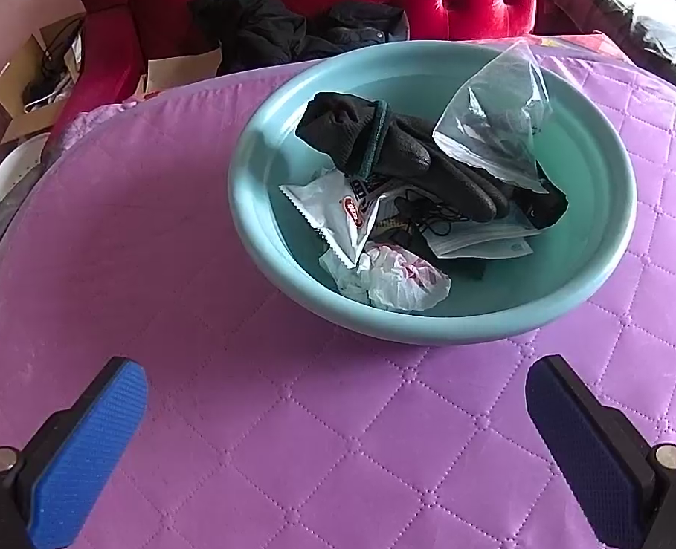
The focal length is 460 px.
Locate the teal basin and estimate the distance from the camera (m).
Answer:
(600, 279), 0.214 m

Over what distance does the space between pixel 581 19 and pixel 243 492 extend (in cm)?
139.8

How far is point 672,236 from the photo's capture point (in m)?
0.316

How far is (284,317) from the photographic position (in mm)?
332

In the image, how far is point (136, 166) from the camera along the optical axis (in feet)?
1.406

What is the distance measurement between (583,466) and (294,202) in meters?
0.249

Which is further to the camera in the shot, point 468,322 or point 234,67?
point 234,67

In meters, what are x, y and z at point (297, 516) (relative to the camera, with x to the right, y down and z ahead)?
(-0.024, 0.152, 0.257)

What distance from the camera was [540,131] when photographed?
12.99 inches

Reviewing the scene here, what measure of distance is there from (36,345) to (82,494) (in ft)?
1.058

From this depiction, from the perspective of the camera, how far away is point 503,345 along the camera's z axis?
0.992ft

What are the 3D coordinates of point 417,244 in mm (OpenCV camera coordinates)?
(56, -21, 320)

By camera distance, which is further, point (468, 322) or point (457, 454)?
point (457, 454)

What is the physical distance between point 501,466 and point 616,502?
0.213 meters

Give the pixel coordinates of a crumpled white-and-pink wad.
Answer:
(401, 279)

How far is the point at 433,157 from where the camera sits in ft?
0.929

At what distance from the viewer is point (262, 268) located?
0.804ft

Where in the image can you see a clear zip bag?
(497, 117)

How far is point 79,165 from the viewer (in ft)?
1.431

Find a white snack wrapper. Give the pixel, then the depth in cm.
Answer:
[340, 217], 29.7 cm

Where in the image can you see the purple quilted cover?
[310,517]

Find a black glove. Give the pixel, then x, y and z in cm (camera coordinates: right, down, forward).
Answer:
(401, 154), at (4.0, -7.4, 27.8)
